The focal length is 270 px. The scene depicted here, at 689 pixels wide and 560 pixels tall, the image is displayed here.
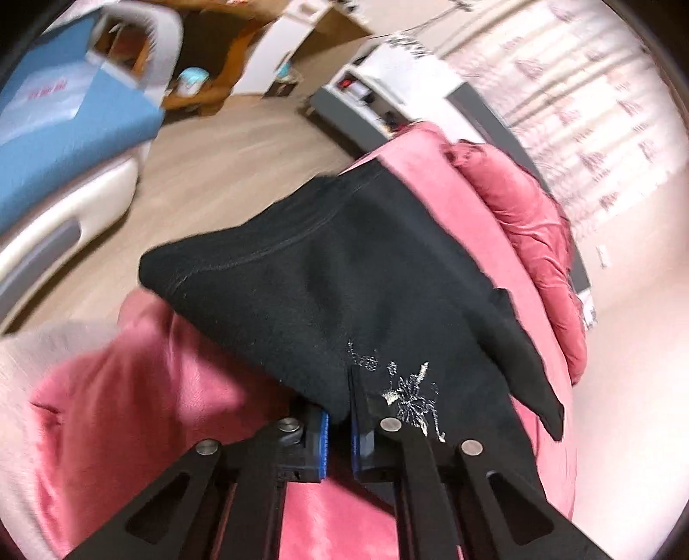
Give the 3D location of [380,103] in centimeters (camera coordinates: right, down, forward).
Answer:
(24.5, -115.8, 124.6)

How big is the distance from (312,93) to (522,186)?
1402 mm

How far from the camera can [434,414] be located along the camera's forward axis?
163 mm

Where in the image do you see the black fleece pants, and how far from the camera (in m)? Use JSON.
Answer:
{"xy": [327, 276], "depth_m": 0.168}

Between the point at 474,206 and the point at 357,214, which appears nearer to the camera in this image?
the point at 357,214

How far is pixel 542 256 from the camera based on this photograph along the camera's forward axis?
0.92 meters

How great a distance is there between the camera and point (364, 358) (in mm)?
151

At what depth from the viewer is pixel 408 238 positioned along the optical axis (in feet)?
0.79

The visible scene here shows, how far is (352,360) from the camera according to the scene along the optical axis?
0.474ft

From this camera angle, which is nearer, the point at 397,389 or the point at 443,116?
the point at 397,389

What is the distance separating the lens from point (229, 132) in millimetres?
865

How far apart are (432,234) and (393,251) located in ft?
0.30

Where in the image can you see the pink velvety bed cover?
(128, 388)

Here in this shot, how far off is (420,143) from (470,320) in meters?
0.73

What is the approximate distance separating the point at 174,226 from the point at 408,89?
58.16 inches

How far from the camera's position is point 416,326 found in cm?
19.4

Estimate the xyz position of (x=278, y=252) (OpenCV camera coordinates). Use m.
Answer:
(-0.038, -0.029, 0.159)

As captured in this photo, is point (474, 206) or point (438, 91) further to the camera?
point (438, 91)

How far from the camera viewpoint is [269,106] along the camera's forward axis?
1.13m
